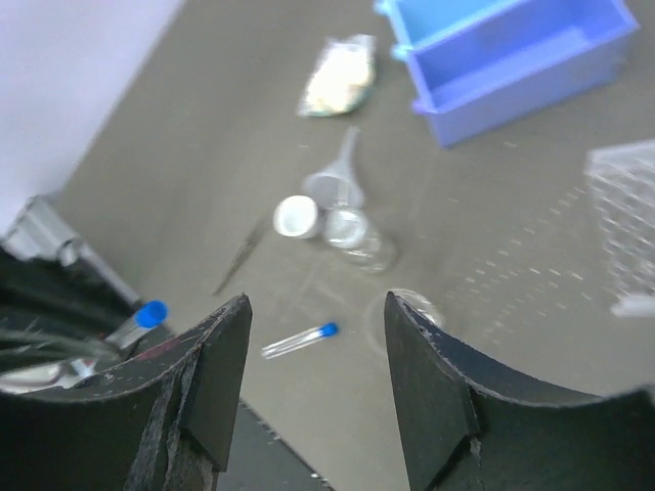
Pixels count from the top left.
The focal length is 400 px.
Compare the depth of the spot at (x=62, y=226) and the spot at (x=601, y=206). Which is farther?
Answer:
The spot at (x=62, y=226)
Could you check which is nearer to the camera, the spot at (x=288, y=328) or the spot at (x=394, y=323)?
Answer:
The spot at (x=394, y=323)
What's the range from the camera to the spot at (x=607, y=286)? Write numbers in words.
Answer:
Thirty-three centimetres
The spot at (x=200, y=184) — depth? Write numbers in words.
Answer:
Fifty-six centimetres
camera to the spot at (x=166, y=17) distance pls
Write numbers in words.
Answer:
Seventy-two centimetres
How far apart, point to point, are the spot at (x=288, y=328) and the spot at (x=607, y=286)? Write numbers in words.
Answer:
Thirty centimetres
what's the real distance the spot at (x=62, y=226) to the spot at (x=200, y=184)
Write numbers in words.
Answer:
Twenty-nine centimetres
